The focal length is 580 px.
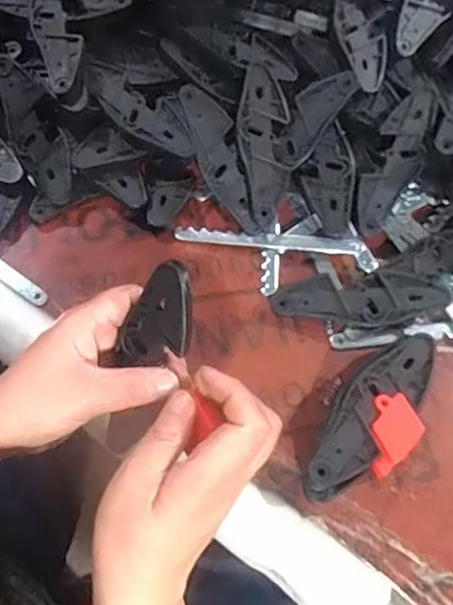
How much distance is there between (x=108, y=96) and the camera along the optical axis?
0.444 meters

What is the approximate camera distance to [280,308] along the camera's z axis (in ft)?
1.480

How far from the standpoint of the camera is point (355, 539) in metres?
0.412

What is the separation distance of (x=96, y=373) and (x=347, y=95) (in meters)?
0.285

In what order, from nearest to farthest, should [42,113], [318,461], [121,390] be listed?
[121,390]
[318,461]
[42,113]

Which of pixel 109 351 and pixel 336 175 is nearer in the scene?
pixel 109 351

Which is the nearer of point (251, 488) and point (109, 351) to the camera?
point (109, 351)

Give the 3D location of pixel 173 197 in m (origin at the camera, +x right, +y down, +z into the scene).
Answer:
(-0.044, -0.085, 0.463)

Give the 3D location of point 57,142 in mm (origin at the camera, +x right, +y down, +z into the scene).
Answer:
(-134, -127, 440)

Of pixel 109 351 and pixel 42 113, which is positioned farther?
pixel 42 113

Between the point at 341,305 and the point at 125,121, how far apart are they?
0.716ft

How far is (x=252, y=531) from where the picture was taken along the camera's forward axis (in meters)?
0.402

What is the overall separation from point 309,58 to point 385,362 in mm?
254

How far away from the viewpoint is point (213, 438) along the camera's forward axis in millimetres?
306

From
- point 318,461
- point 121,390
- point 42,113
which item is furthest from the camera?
point 42,113

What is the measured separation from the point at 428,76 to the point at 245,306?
9.55 inches

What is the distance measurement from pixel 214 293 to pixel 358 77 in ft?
0.663

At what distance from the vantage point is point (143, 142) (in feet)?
1.455

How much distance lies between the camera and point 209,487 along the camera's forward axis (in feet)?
0.991

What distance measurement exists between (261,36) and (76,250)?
0.237m

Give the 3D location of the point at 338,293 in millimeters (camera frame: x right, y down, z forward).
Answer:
(82, -8, 446)

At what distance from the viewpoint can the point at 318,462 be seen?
1.290 feet

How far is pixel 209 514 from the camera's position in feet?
1.002
